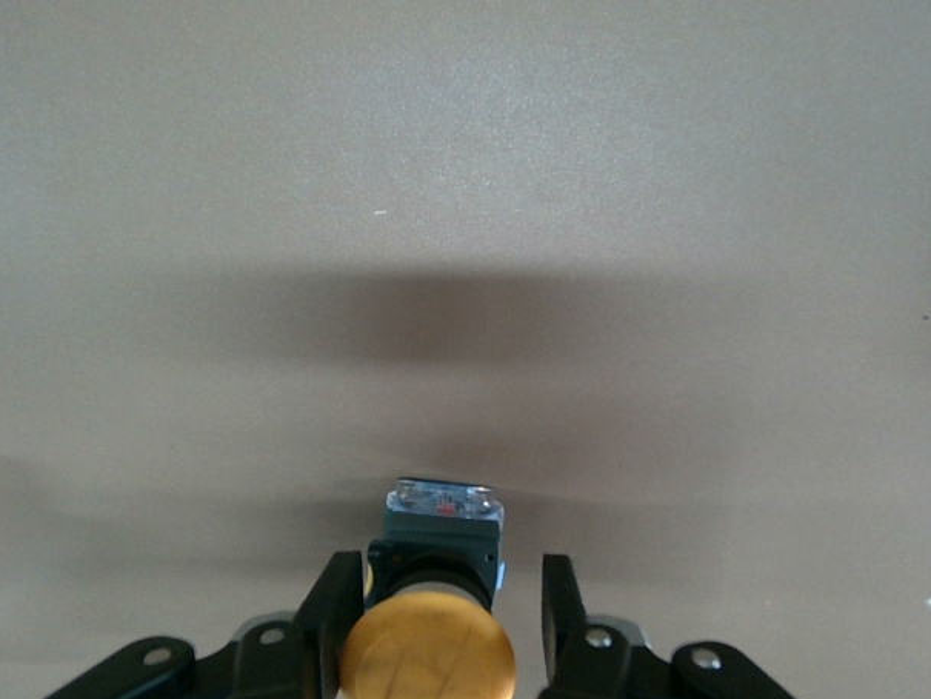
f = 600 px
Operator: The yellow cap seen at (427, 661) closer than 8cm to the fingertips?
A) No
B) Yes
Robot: B)
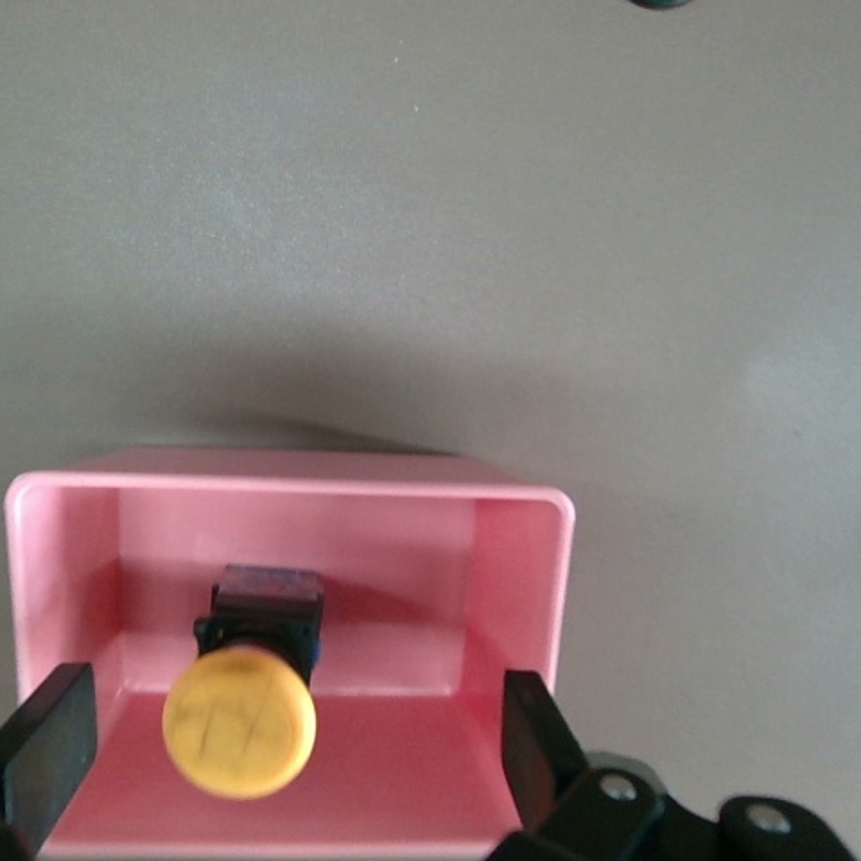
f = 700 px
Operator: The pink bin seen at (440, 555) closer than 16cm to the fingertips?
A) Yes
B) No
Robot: A)
